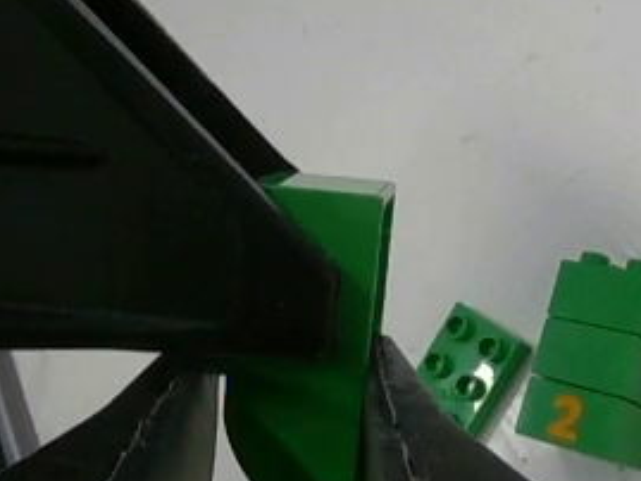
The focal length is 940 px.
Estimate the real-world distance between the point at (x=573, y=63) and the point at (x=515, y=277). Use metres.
0.085 m
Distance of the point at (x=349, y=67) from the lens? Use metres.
0.426 m
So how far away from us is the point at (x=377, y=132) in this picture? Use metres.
0.405 m
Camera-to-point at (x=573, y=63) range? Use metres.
0.354 m
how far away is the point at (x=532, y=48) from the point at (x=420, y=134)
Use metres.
0.057 m
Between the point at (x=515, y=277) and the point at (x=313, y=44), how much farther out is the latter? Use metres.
0.100 m
